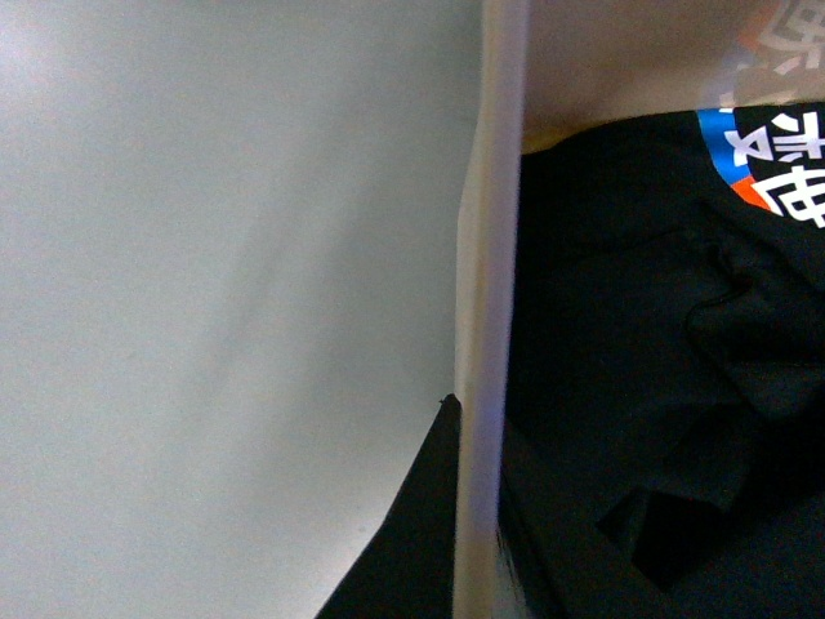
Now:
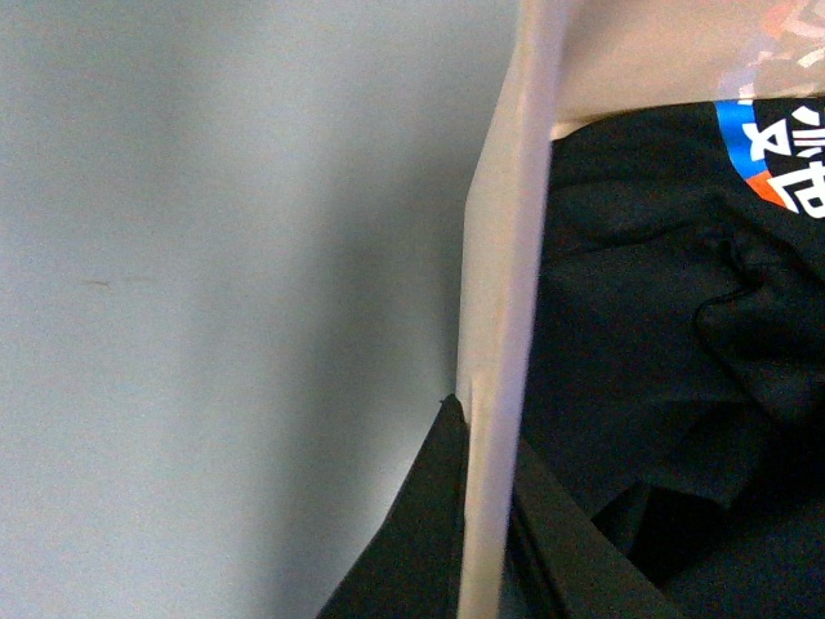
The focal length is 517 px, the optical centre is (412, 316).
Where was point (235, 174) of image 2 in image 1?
[241, 169]
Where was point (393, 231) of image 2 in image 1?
[391, 217]
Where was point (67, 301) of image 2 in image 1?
[91, 292]
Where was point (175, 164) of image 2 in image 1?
[186, 161]
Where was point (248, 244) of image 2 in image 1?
[256, 234]
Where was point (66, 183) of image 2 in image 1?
[85, 183]
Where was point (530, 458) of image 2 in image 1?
on the gripper
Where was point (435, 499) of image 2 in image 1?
on the gripper
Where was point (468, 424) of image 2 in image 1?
on the gripper
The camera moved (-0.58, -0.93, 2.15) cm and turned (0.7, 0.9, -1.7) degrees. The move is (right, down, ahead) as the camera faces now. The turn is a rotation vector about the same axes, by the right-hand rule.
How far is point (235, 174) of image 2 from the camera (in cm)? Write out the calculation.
Match in image 1: (241, 169)
Lens distortion: small
Corrected for the turn = (241, 169) rotated by (-0.7, -0.9, 1.7) degrees = (237, 170)
Parallax in y = 170 − 174 = -4 px, too small to triangulate
Depth ≈ 32.1 cm
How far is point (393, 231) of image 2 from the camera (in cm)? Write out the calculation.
Match in image 1: (391, 217)
Lens distortion: small
Corrected for the turn = (391, 217) rotated by (-0.7, -0.9, 1.7) degrees = (386, 223)
Parallax in y = 223 − 231 = -8 px, too small to triangulate
Depth ≈ 31.9 cm
